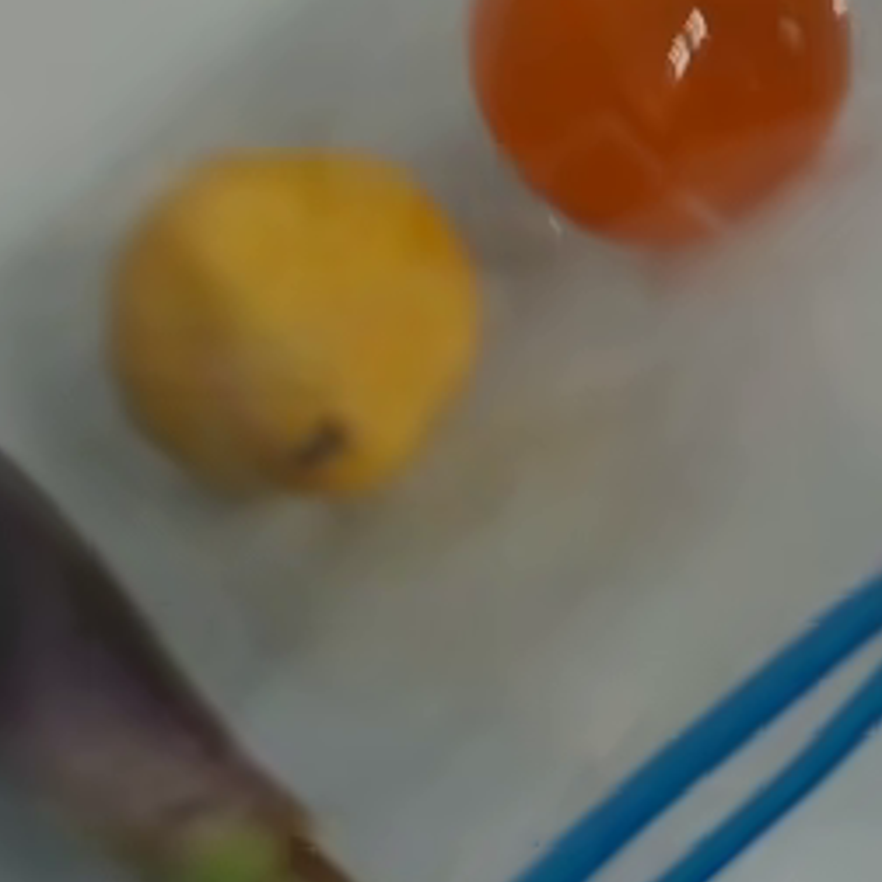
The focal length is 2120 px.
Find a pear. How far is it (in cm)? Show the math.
Position in the image: (295, 316)
Edges: (110, 318), (478, 330)
Span in pixels = √((478 − 110)² + (330 − 318)²) = 368 px
True span ≈ 7.0 cm
Distance from the camera = focal length × true span ÷ span in pixels = 2120 × 7.0 ÷ 368 = 40.3 cm
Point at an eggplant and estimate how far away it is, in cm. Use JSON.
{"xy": [68, 656], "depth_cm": 38.7}
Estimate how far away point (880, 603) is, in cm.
41.4
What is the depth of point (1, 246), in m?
0.448
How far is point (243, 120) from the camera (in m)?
0.459
